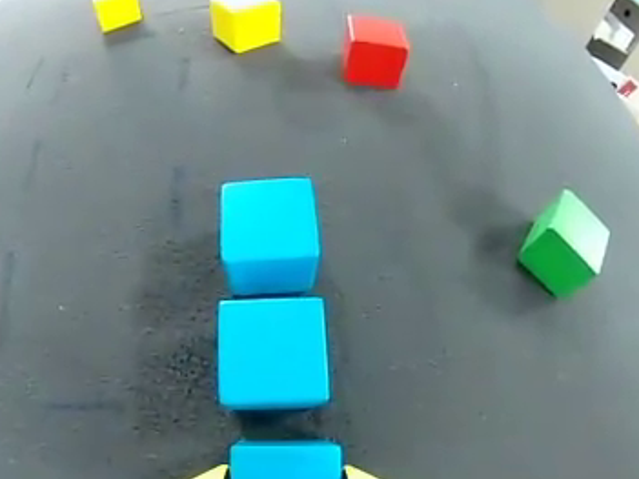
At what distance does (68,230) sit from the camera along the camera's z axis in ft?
0.476

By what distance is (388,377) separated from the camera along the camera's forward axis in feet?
0.426

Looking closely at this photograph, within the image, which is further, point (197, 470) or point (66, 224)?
point (66, 224)

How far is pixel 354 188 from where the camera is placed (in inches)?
6.60

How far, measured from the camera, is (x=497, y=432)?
12.4cm

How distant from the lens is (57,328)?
0.406 feet

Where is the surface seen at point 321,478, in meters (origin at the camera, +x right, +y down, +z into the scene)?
(0.001, 0.061, 0.085)

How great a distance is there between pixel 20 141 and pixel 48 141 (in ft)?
0.079

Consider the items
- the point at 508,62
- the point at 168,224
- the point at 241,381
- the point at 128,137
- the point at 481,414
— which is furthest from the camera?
the point at 508,62

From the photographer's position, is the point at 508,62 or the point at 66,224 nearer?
the point at 66,224

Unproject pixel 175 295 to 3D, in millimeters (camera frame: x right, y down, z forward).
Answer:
(-54, 20, 136)

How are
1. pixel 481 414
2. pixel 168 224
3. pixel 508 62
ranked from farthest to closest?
pixel 508 62, pixel 168 224, pixel 481 414

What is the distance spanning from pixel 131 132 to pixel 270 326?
0.441ft

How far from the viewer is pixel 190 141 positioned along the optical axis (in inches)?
6.82

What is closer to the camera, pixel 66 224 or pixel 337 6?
pixel 66 224

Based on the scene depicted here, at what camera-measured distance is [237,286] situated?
5.05 inches

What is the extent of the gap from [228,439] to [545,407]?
0.426ft

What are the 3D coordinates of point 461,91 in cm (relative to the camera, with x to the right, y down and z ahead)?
(8.8, -9.6, 21.7)

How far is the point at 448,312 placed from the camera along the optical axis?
0.145 m

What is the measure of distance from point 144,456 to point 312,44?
23.6 cm

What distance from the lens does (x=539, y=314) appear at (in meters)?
0.151

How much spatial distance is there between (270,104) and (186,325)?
0.119m

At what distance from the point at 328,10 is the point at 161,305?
239mm
